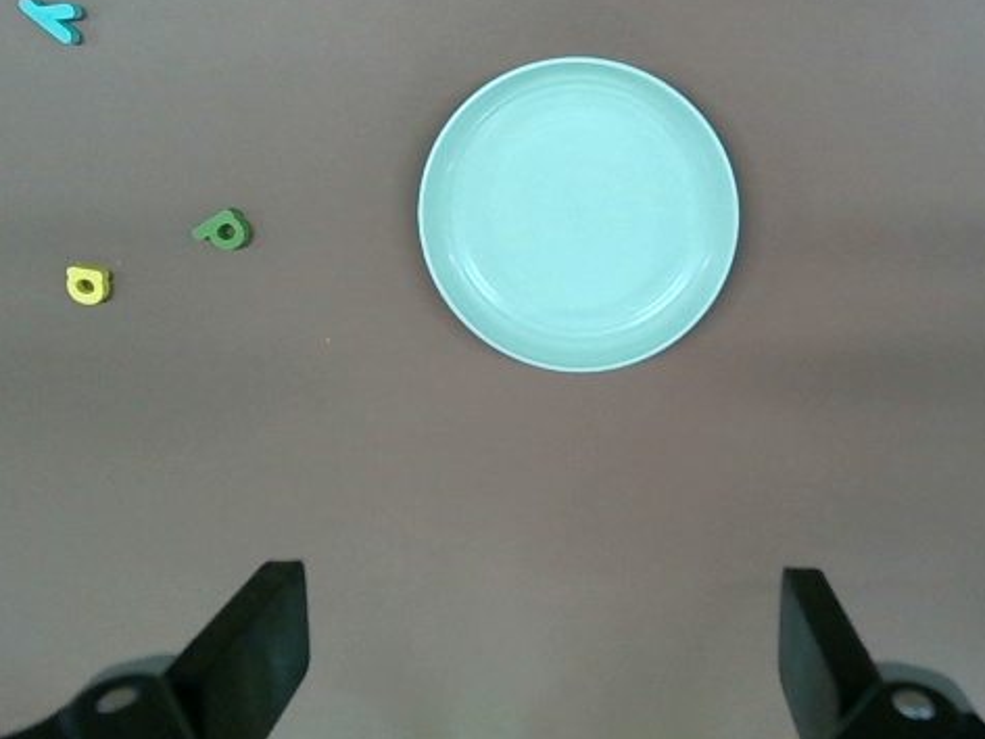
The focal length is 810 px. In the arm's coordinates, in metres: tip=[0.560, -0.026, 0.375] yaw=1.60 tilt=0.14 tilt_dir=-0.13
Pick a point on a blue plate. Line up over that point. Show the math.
Blue plate: at (579, 203)
Going straight down, the gripper lands at: (593, 237)
Error right in the image ≈ -0.008 m
Error up in the image ≈ 0.022 m
Image right, in the arm's axes = (cos(yaw), sin(yaw)) = (cos(1.60), sin(1.60)) = (-0.029, 1.000)
Image up, in the arm's axes = (-sin(yaw), cos(yaw)) = (-1.000, -0.029)
Move = error right × image right + error up × image up = -0.008 × (-0.029, 1.000) + 0.022 × (-1.000, -0.029) = (-0.022, -0.009) m
New position = tip + move = (0.560, -0.026) + (-0.022, -0.009) = (0.538, -0.035) m
Length of the move = √((-0.022)² + (-0.009)²) = 0.024 m
Lined up to begin with (within 0.02 m)? 0.024 ≥ 0.02, so no
